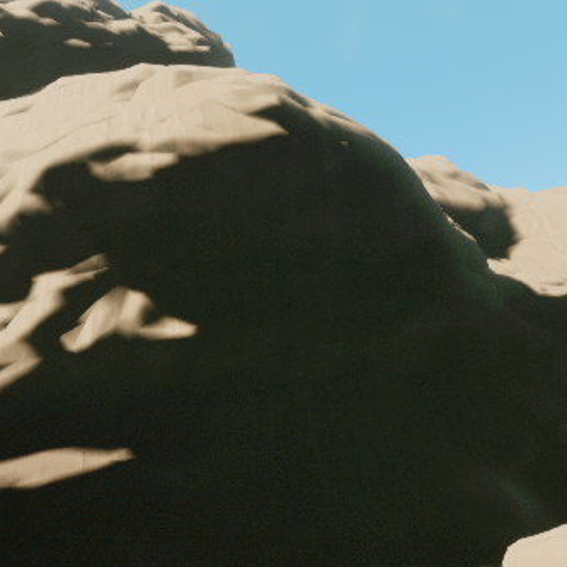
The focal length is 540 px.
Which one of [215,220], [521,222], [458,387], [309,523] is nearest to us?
[309,523]

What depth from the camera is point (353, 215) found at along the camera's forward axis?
36542 mm

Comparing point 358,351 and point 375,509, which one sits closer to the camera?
point 375,509

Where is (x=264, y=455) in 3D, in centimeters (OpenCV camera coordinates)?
(-84, 857, 2726)

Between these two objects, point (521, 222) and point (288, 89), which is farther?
point (521, 222)

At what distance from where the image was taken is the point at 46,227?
28.3 meters

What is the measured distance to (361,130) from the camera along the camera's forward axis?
38.8 metres

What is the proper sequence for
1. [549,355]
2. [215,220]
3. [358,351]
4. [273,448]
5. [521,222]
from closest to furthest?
[273,448] < [215,220] < [358,351] < [549,355] < [521,222]

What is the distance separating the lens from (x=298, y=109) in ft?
121

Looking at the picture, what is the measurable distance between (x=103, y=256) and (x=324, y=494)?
15949 mm

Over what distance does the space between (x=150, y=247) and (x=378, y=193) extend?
1678cm

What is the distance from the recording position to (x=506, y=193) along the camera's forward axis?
253 ft

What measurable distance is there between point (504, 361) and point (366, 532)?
2058 centimetres

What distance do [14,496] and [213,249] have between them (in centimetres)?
1465

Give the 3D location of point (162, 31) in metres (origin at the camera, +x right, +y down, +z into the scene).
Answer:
(-12.73, -27.02, 59.71)

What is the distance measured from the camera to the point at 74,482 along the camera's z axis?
2309cm

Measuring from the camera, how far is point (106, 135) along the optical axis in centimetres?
2927

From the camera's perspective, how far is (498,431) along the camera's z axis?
35.3m

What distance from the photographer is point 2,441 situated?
23.8m

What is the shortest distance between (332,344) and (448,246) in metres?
13.9

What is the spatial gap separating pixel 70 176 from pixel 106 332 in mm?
8517

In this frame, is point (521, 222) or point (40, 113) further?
point (521, 222)

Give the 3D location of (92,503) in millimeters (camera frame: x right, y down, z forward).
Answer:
(-8125, 9476, 24148)
